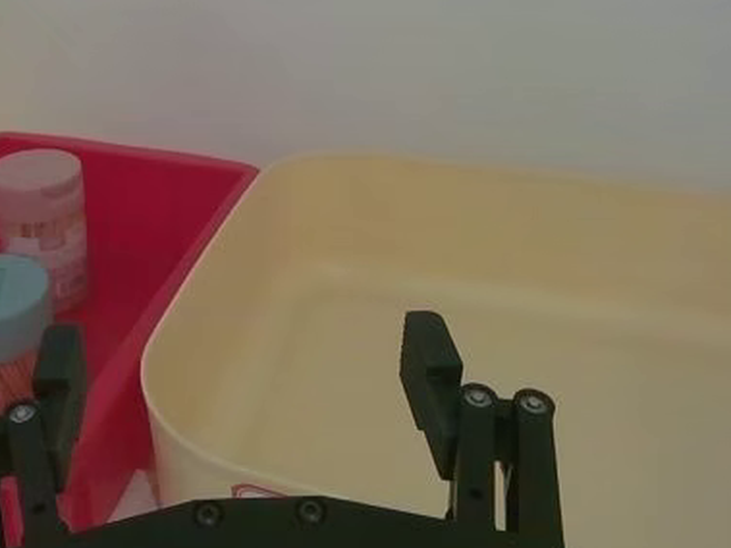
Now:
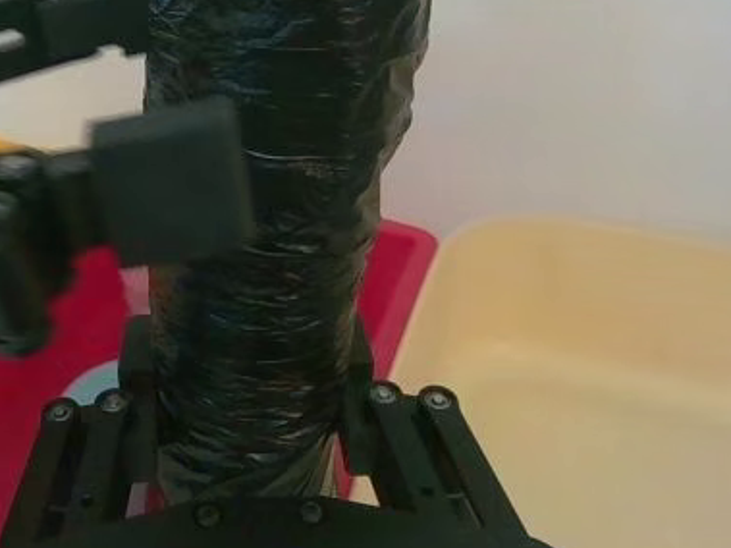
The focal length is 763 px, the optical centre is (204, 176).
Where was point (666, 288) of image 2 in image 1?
[447, 204]
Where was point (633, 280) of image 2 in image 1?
[423, 199]
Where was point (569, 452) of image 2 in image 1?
[369, 337]
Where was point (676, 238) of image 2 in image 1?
[452, 161]
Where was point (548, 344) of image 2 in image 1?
[362, 260]
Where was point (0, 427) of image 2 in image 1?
out of view
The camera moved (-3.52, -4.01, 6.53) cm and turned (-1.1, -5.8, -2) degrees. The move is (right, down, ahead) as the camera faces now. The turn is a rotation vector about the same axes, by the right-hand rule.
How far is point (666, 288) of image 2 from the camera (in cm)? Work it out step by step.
Same point in image 1: (447, 204)
Lens distortion: small
Corrected for the turn = (447, 204) rotated by (1.1, 5.8, 2) degrees = (534, 200)
Parallax in x = 534 - 666 = -132 px
Pixels from centre = 534 - 204 = 330 px
Depth = (focal length * move right - pixels from centre * move ahead) / parallax = (763 * (-3.52) - 330 * 6.53) / (-132) = (-2685.76 - 2154.9) / (-132) = -4840.66 / (-132) = 36.7 cm
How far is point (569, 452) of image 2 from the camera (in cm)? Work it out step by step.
Same point in image 1: (369, 337)
Lens distortion: small
Corrected for the turn = (369, 337) rotated by (1.1, 5.8, 2) degrees = (445, 333)
Parallax in x = 445 - 569 = -124 px
Pixels from centre = 445 - 204 = 241 px
Depth = (focal length * move right - pixels from centre * move ahead) / parallax = (763 * (-3.52) - 241 * 6.53) / (-124) = (-2685.76 - 1573.73) / (-124) = -4259.49 / (-124) = 34.4 cm
